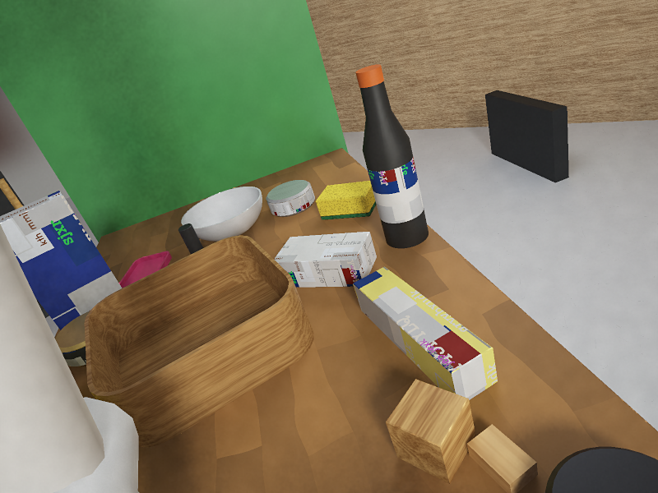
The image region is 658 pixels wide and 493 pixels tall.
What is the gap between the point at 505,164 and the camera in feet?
8.080

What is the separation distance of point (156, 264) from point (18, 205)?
51.04 inches

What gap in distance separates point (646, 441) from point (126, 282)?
0.720 meters

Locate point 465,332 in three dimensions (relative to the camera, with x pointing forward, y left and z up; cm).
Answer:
(39.7, -11.8, -7.5)

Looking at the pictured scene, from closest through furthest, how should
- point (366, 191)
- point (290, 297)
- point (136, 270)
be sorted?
point (290, 297) → point (366, 191) → point (136, 270)

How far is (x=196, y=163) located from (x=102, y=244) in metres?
0.261

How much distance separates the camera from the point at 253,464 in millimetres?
394

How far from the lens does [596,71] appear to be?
244.8cm

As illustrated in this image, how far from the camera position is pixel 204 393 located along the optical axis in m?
0.446

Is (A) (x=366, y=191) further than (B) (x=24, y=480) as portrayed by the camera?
Yes

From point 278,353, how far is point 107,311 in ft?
0.819

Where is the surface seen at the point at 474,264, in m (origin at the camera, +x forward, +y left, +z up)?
(1.805, -0.577, -0.070)

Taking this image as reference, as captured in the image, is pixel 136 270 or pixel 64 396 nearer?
pixel 64 396

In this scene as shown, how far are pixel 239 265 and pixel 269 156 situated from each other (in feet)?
1.437

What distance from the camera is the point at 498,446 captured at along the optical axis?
330mm

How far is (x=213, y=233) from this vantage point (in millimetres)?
750

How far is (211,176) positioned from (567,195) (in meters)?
1.681

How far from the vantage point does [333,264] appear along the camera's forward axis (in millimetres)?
564

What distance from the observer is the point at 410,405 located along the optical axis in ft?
1.132

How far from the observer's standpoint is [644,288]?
1.452 meters

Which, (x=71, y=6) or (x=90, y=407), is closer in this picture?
(x=90, y=407)

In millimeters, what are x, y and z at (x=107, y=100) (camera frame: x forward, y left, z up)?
(890, 432, 285)

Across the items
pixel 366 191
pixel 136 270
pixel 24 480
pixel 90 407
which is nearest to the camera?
pixel 24 480
